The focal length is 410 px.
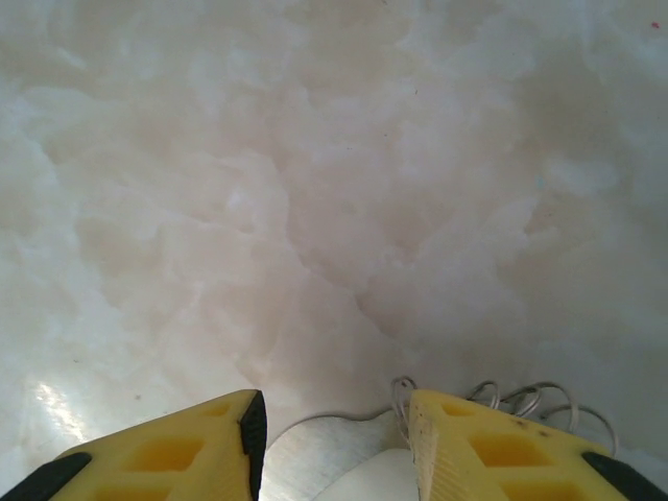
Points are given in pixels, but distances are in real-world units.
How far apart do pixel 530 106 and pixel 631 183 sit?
4.5cm

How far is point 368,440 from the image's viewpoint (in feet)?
0.44

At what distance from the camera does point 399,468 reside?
132 millimetres

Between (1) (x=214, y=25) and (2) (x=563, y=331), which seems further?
(1) (x=214, y=25)

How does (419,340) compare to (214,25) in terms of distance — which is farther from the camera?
(214,25)

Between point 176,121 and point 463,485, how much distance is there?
147mm

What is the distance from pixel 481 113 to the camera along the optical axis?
151 millimetres

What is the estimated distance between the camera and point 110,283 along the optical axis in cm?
14.3

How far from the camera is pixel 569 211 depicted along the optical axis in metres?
0.14

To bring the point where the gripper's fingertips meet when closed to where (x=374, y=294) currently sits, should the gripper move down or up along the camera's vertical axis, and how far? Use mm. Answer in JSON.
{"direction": "up", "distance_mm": 22}

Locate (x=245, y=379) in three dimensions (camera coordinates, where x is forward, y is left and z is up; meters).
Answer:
(0.137, 0.030, -0.042)

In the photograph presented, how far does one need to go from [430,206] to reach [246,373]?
0.09m

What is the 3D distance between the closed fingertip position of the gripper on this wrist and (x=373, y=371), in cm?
4.5

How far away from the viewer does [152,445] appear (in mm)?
69

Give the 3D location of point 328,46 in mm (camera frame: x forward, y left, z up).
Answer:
(156, 2, 80)

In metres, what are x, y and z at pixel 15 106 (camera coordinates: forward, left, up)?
(0.154, 0.121, 0.056)

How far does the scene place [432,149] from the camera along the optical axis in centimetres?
14.9

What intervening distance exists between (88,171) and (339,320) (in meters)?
0.11

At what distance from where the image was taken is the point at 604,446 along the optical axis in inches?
5.19

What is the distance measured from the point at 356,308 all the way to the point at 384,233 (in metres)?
0.03

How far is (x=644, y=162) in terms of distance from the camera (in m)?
0.15

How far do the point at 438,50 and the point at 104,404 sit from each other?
0.571 feet

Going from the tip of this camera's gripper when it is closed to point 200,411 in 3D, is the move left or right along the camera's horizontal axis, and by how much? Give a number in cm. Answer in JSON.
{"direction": "left", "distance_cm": 2.6}

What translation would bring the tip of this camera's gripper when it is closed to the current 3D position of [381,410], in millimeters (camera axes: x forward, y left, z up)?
(41, -15, -16)
